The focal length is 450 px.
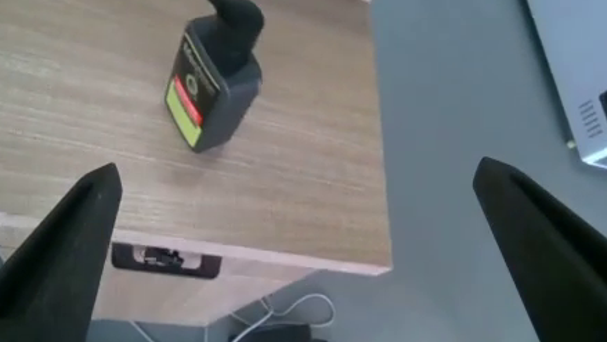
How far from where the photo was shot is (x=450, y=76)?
185.1 cm

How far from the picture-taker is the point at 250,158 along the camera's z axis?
39.5 centimetres

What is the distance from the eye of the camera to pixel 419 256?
54.87 inches

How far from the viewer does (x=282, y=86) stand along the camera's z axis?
447 millimetres

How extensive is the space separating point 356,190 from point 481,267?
121.1 centimetres

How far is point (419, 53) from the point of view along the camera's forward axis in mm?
1839

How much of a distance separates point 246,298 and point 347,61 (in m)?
0.342

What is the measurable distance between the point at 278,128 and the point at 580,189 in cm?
184.8

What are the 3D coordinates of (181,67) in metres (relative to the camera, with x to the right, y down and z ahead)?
(-0.085, -0.072, 0.311)

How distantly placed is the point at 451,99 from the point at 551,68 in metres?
0.580

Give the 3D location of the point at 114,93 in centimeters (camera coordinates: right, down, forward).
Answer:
(-15.6, -6.4, 36.1)

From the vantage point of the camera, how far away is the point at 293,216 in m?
0.389

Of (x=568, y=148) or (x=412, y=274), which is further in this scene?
(x=568, y=148)

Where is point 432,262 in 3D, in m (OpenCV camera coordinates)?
(0.389, 0.281, 1.407)

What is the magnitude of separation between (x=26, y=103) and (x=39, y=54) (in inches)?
1.85

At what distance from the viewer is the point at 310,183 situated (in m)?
0.412

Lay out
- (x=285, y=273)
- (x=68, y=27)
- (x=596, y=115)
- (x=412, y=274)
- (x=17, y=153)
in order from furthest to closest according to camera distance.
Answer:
1. (x=596, y=115)
2. (x=412, y=274)
3. (x=285, y=273)
4. (x=68, y=27)
5. (x=17, y=153)

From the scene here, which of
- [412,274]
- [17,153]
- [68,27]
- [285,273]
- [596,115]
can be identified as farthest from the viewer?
[596,115]

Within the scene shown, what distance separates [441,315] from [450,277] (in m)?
0.127

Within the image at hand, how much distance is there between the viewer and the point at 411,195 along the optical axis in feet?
4.886

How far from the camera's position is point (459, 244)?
1487 millimetres

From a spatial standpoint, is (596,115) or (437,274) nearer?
(437,274)

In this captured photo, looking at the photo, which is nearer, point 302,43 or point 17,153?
point 17,153
